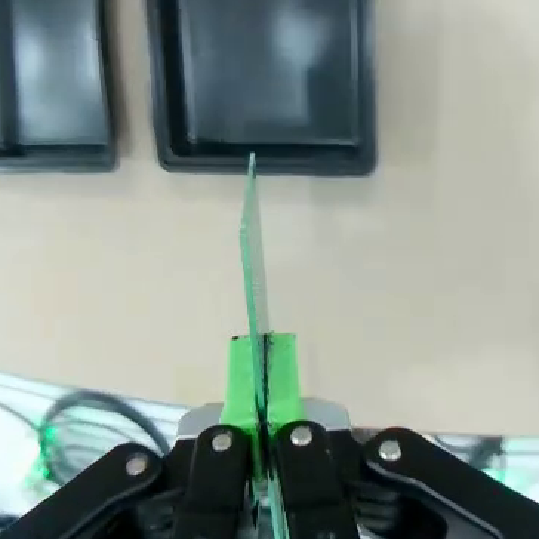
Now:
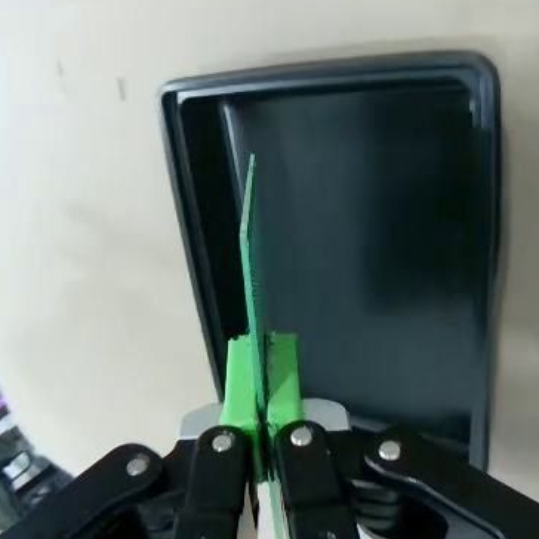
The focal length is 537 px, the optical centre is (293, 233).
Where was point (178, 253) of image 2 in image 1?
out of view
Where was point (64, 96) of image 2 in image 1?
out of view
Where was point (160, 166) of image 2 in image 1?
out of view
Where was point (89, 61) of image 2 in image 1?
out of view
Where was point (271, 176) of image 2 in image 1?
out of view
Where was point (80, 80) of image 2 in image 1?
out of view
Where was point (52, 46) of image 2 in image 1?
out of view
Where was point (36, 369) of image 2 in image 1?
out of view
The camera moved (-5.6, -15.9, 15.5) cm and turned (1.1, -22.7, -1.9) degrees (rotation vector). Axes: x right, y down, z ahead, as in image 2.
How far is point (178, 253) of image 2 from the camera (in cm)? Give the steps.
In image 1: out of view, so can't triangulate
Depth by eye ~ 29.3 cm
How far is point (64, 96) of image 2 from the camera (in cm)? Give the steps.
In image 1: out of view, so can't triangulate
Depth by eye ~ 30.3 cm
